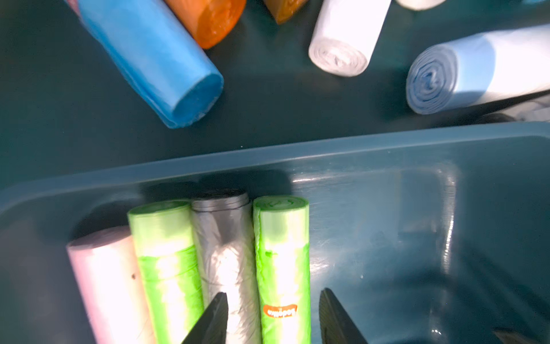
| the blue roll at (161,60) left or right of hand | Left. |
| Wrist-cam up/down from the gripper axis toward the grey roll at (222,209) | Up. |
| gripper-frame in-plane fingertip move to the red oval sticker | Right: 0.5 inches, down: 2.0 inches. |
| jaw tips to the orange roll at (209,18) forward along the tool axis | 3.3 inches. |
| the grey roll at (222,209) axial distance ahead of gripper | 1.7 inches. |
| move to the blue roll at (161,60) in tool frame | Left: 2.4 inches, up: 3.8 inches, forward: 2.5 inches. |
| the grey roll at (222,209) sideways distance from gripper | Left: 1.3 inches. |
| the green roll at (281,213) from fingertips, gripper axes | Right: 0.3 inches, up: 0.6 inches, forward: 1.7 inches. |
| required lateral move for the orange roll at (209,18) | Left. |
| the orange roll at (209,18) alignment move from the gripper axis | Left: 1.5 inches, up: 4.7 inches. |
